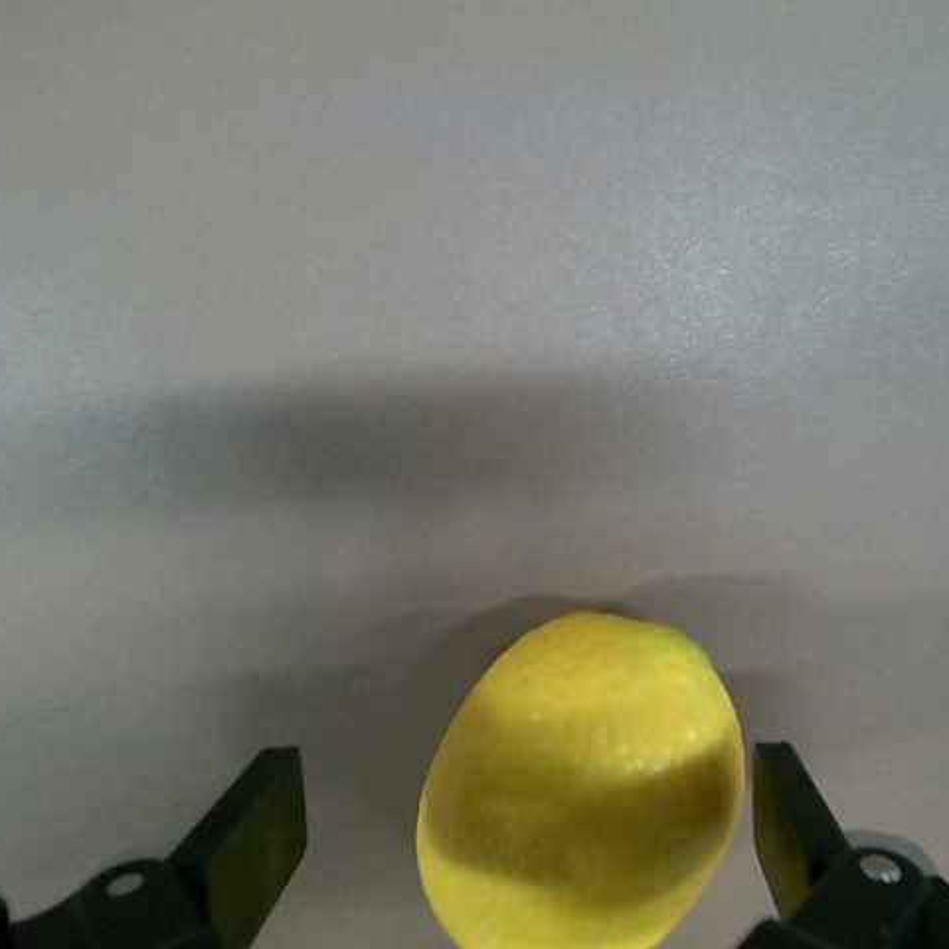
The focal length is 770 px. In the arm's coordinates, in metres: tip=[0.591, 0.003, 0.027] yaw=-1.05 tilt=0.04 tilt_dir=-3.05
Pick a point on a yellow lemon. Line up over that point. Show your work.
Yellow lemon: pixel (588, 781)
Where the gripper would land: (529, 756)
Offset right in the image ≈ 0.013 m
Offset up in the image ≈ 0.008 m (measured in the arm's xy plane; from this camera angle, the point appears below the landing spot)
Image right, in the arm's axes = (cos(yaw), sin(yaw)) = (cos(-1.05), sin(-1.05)) = (0.498, -0.867)
Image up, in the arm's axes = (-sin(yaw), cos(yaw)) = (0.867, 0.498)
Move = offset right × image right + offset up × image up = 0.013 × (0.498, -0.867) + 0.008 × (0.867, 0.498) = (0.013, -0.007) m
New position = tip + move = (0.591, 0.003) + (0.013, -0.007) = (0.604, -0.004) m
Length of the move = √(0.013² + (-0.007)²) = 0.015 m
Lined up already (within 0.02 m)? 0.015 < 0.02, so yes
